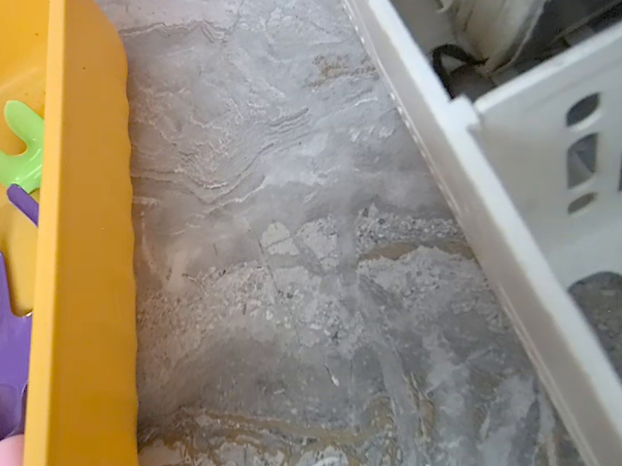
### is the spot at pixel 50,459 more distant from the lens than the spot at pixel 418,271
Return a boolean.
False

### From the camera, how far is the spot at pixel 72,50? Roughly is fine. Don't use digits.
Twenty-one centimetres.

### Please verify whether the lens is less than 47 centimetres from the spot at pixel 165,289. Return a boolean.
True

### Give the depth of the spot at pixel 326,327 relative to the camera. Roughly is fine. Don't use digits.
Twenty-one centimetres.

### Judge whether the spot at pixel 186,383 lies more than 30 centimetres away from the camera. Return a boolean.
False

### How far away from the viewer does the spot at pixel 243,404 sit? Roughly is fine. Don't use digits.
Twenty-one centimetres.

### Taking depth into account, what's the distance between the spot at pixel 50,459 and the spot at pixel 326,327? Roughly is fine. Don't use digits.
Ten centimetres.

